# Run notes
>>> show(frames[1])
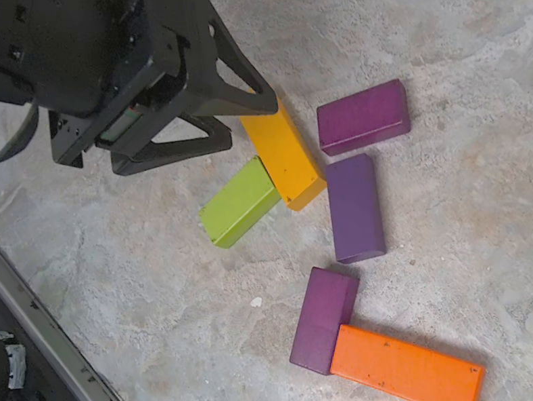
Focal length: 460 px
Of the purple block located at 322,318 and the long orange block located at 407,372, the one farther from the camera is the purple block.
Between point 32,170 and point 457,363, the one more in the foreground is point 457,363.
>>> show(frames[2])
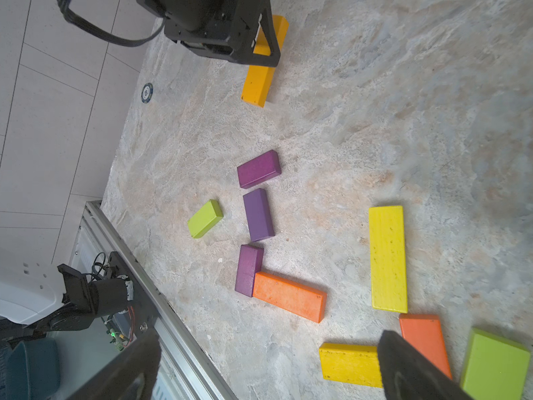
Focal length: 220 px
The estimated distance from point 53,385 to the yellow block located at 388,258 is ninety-two centimetres.
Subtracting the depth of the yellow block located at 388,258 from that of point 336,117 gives six centimetres.
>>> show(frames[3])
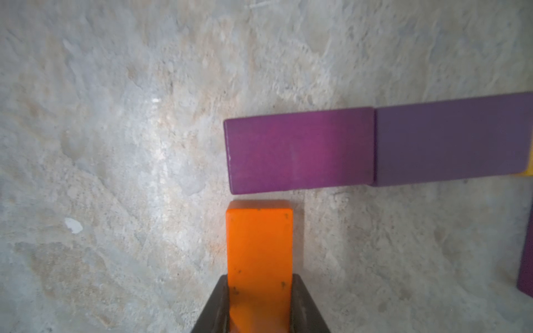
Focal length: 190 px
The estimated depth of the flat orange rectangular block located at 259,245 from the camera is eight centimetres.
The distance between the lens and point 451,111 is eight centimetres.
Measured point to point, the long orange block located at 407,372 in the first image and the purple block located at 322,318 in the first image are six centimetres apart.
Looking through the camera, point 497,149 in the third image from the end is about twenty-six centimetres away.
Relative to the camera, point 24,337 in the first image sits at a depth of forty-seven centimetres.
